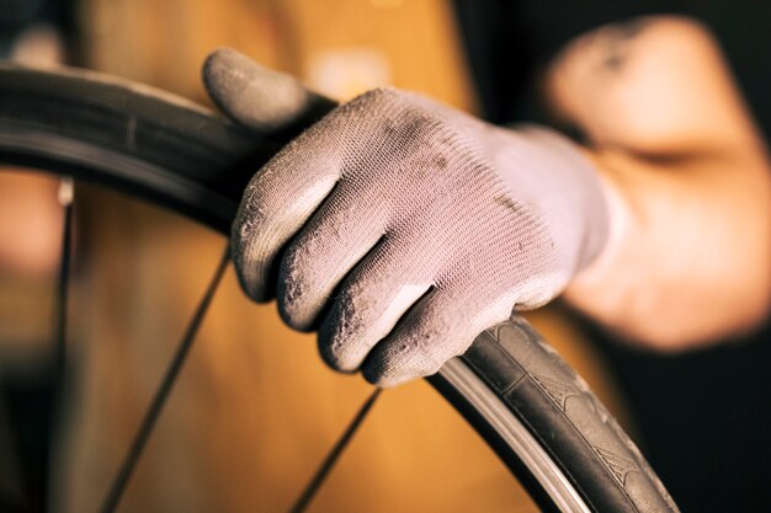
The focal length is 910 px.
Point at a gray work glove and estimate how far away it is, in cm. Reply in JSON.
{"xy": [400, 219], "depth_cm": 35.1}
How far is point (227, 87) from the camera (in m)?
0.380
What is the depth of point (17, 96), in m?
0.398
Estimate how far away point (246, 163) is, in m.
0.377
